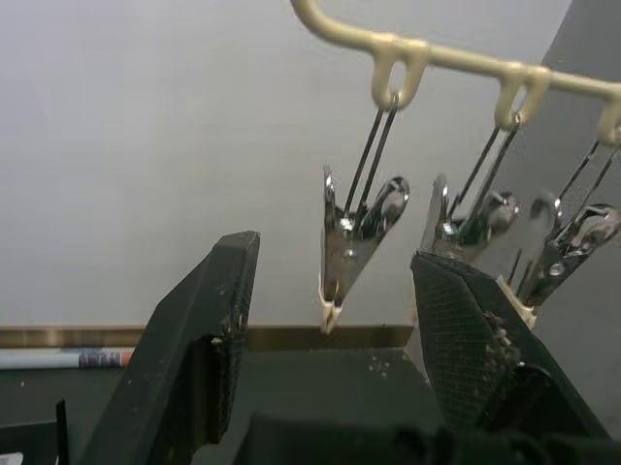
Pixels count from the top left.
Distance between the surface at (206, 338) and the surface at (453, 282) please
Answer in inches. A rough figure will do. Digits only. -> 2
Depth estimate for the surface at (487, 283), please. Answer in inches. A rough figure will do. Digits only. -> 3
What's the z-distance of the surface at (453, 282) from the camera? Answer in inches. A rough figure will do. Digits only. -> 3
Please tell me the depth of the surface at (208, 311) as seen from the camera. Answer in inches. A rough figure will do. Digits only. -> 3
